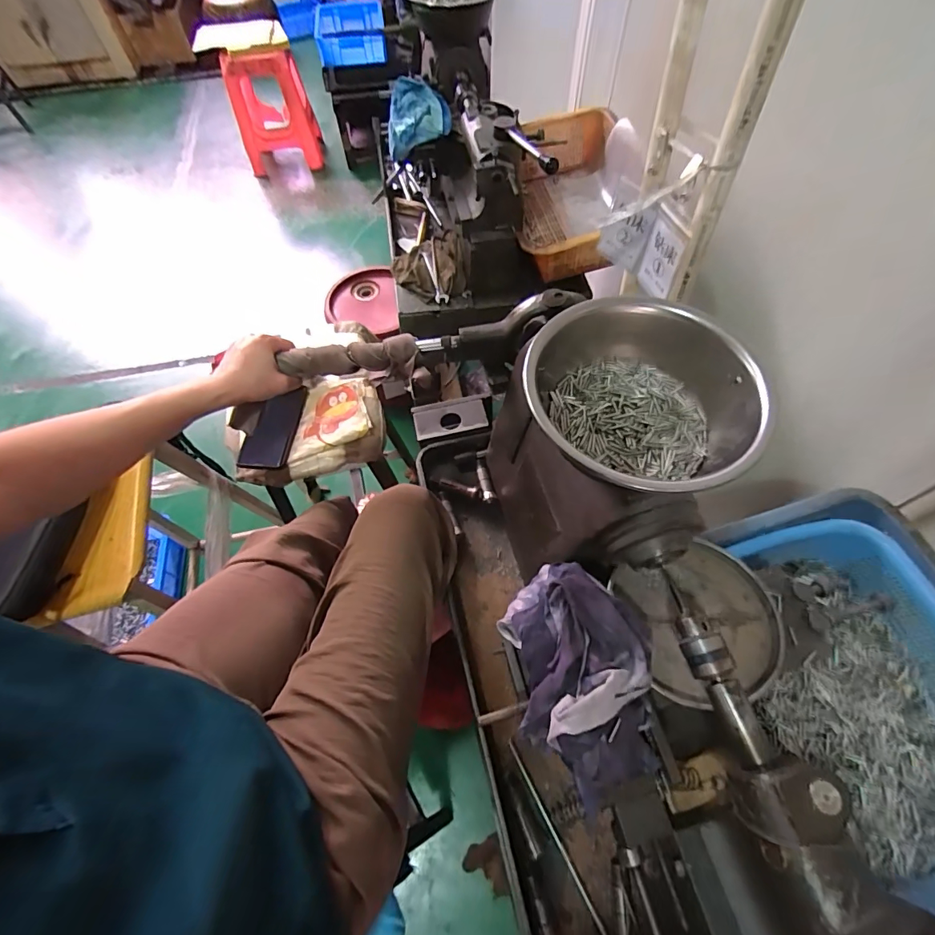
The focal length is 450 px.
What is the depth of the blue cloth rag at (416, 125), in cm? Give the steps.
Endpoints: (402, 76), (402, 162)
Actual size ≈ 15.9 cm
Size in the image = 162 - 76 = 86 px
Depth = focal length · actual size / size in the image = 450 · 15.9 / 86 = 83.2 cm
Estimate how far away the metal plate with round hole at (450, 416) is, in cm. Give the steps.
Endpoints: (414, 426), (485, 409)
Actual size ≈ 11.7 cm
Size in the image = √((485 - 414)² + (426 - 409)²) = 73 px
Depth = focal length · actual size / size in the image = 450 · 11.7 / 73 = 72.1 cm
